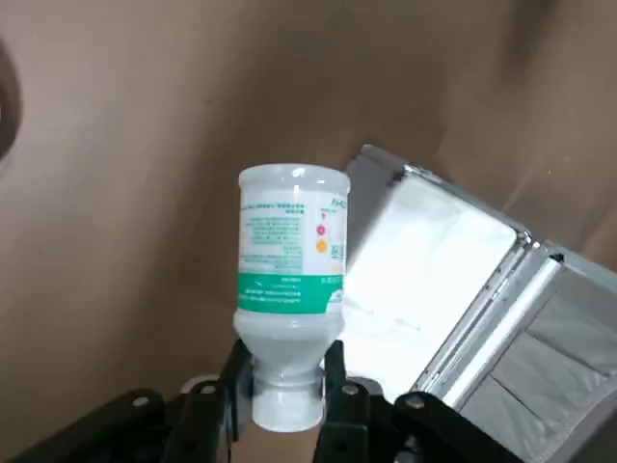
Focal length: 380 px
Verify: the hydrogen peroxide seen at (289, 261) has smaller depth from the camera than point (227, 41).
Options: Yes | No
Yes

Verify: point (69, 379) has smaller depth from the camera than point (513, 401).
Options: No | Yes
No

Verify: point (26, 159) has smaller depth from the camera than point (40, 328).
Options: Yes | No
Yes

Verify: point (265, 230) has smaller depth from the camera than point (534, 44).
Options: No | Yes
Yes

What is the true 3D distance from point (534, 44) to the hydrogen peroxide seen at (289, 261)?
Options: 43.0 cm | 171.0 cm | 107.9 cm | 68.1 cm
43.0 cm

Please give distance of point (69, 379) from point (227, 41).
Options: 10.1 cm | 41.5 cm | 20.4 cm
41.5 cm

